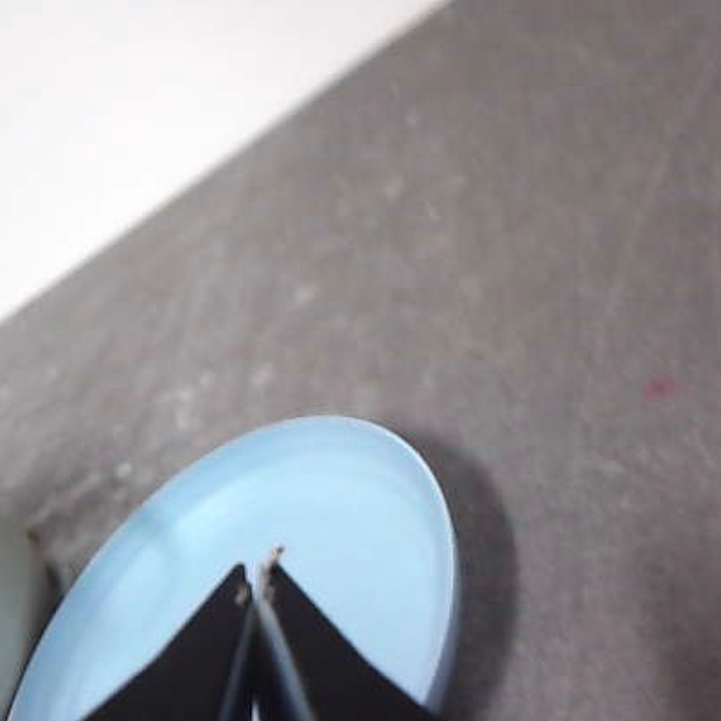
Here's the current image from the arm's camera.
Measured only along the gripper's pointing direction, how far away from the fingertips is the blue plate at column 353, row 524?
about 159 millimeters
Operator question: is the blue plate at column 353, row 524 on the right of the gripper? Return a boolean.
true
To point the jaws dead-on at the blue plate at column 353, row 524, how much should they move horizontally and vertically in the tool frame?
37 millimeters right, 73 millimeters down
